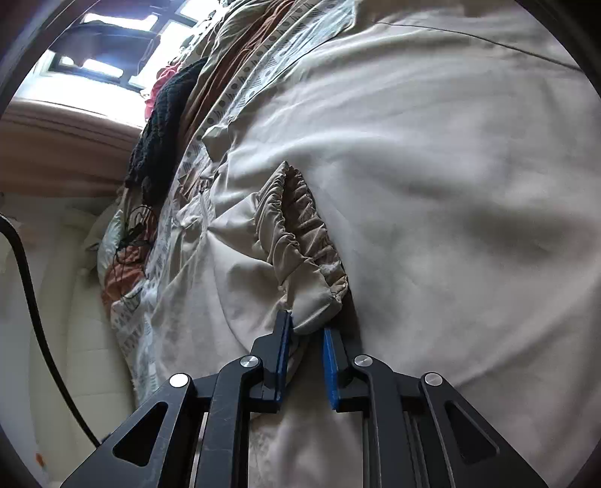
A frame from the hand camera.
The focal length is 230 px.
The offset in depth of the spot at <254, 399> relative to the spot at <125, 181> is -26 inches.
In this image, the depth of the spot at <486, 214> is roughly 3 inches.
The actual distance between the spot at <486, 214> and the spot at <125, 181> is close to 43 inches.
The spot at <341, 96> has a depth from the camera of 6 inches.
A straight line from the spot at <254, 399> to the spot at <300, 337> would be 2 inches long.
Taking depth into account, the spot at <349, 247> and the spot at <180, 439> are 4 inches apart.
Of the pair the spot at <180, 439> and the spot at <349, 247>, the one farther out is the spot at <349, 247>.
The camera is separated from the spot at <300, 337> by 4 inches.
